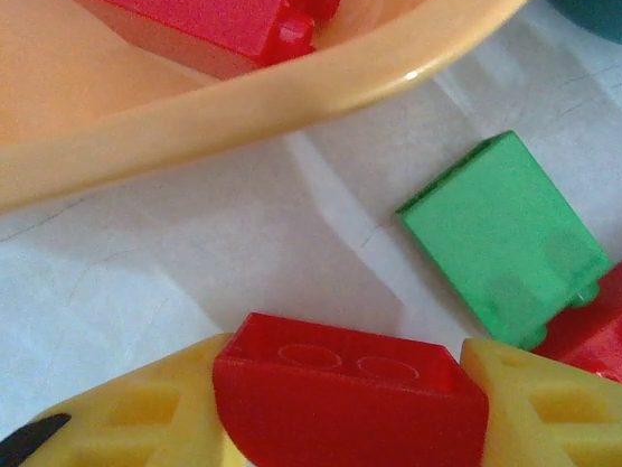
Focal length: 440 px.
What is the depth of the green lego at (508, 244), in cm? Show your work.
Actual size ≈ 3.1 cm
Edge pixels: (455, 286), (564, 201)
Size in the image = √((564 - 455)² + (286 - 201)²) = 138 px
Distance = focal length · actual size / size in the image = 440 · 3.1 / 138 = 9.9 cm
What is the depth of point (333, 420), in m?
0.07
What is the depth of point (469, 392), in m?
0.07
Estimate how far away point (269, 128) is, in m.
0.04
